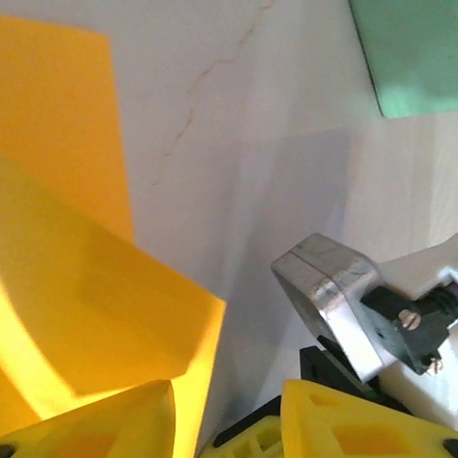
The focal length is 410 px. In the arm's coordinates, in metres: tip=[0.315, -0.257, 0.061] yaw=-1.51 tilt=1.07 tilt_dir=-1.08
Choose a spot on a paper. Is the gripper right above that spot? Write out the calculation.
Paper: at (12, 260)
Going straight down, the gripper lands at: (93, 365)
Offset right in the image ≈ -0.022 m
Offset up in the image ≈ 0.032 m
Image right, in the arm's axes = (cos(yaw), sin(yaw)) = (cos(-1.51), sin(-1.51)) = (0.061, -0.998)
Image up, in the arm's axes = (-sin(yaw), cos(yaw)) = (0.998, 0.061)
Move = offset right × image right + offset up × image up = -0.022 × (0.061, -0.998) + 0.032 × (0.998, 0.061) = (0.031, 0.024) m
Target = tip + move = (0.315, -0.257) + (0.031, 0.024) = (0.346, -0.233) m
Distance to move = √(0.031² + 0.024²) = 0.039 m
Lined up (within 0.02 m)? 0.039 ≥ 0.02, so no
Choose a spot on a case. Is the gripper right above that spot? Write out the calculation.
Case: at (428, 52)
Going straight down, the gripper lands at: (93, 365)
Offset right in the image ≈ 0.280 m
Offset up in the image ≈ 0.166 m
Image right, in the arm's axes = (cos(yaw), sin(yaw)) = (cos(-1.51), sin(-1.51)) = (0.061, -0.998)
Image up, in the arm's axes = (-sin(yaw), cos(yaw)) = (0.998, 0.061)
Move = offset right × image right + offset up × image up = 0.280 × (0.061, -0.998) + 0.166 × (0.998, 0.061) = (0.183, -0.269) m
Target = tip + move = (0.315, -0.257) + (0.183, -0.269) = (0.498, -0.526) m
Distance to move = √(0.183² + (-0.269)²) = 0.325 m
Lined up (within 0.02 m)? 0.325 ≥ 0.02, so no
